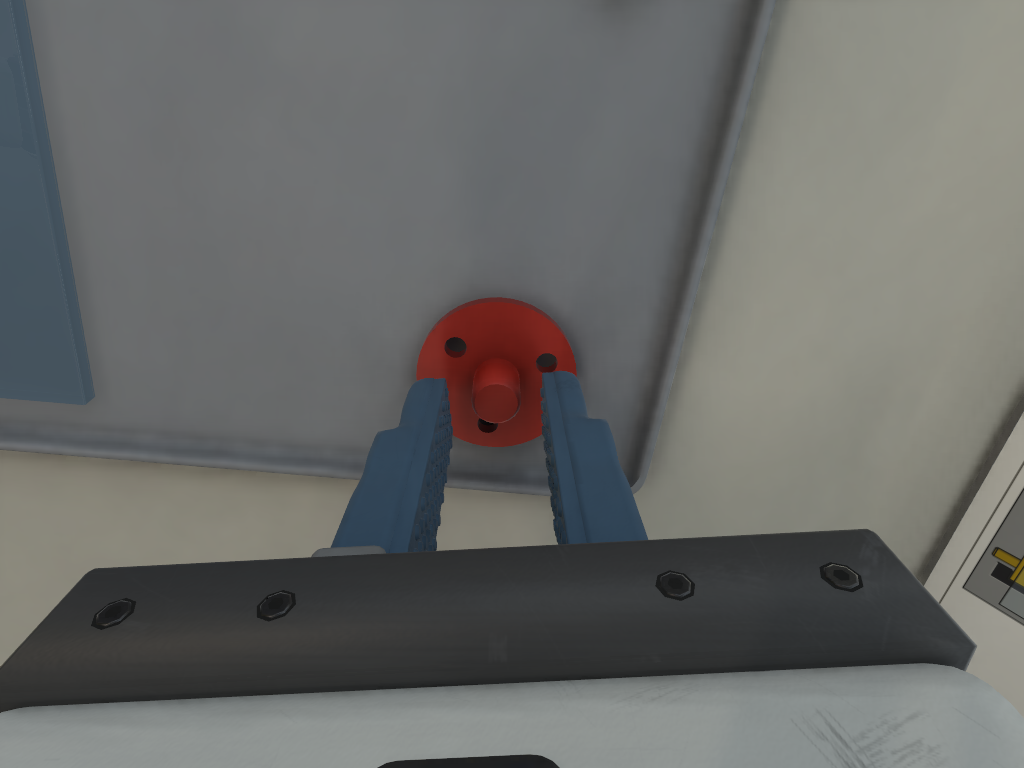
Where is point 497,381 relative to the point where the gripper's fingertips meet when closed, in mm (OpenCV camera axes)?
(1, -7, -3)

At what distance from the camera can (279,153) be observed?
152 millimetres

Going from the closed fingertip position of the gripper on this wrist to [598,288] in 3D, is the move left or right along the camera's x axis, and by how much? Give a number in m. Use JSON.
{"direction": "right", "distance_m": 0.032}

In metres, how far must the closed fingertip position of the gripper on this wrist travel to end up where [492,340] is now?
0.022

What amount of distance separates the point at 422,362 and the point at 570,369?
48 millimetres

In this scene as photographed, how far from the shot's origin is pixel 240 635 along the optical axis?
0.213 ft

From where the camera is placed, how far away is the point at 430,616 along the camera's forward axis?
0.066m

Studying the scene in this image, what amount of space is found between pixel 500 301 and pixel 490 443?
0.051 meters

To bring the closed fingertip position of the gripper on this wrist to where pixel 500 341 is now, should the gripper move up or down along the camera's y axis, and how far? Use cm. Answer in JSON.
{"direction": "up", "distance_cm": 2.0}

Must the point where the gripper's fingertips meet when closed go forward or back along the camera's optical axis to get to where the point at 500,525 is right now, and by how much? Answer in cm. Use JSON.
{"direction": "forward", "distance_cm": 5.3}

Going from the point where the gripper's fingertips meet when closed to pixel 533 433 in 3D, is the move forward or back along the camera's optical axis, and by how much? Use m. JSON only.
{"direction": "forward", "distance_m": 0.024}

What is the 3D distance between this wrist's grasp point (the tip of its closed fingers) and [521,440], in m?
0.030

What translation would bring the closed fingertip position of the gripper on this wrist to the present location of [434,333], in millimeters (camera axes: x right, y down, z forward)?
(-20, -22, 7)

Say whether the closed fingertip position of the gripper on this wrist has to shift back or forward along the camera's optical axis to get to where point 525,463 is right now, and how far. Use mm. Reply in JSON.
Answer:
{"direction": "forward", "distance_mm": 35}

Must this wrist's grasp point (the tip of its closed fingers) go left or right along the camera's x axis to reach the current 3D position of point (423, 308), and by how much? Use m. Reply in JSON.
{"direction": "left", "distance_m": 0.023}

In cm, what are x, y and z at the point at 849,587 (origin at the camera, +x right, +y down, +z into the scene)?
(4.1, 2.5, 6.6)

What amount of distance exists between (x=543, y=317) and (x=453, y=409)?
0.144 feet

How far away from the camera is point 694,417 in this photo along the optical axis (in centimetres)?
19.6

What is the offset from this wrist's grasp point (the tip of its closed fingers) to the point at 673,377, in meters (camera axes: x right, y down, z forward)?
(0.057, -0.008, 0.013)

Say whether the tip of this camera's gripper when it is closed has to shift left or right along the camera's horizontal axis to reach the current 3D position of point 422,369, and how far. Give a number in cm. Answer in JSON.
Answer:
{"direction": "left", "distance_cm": 2.4}
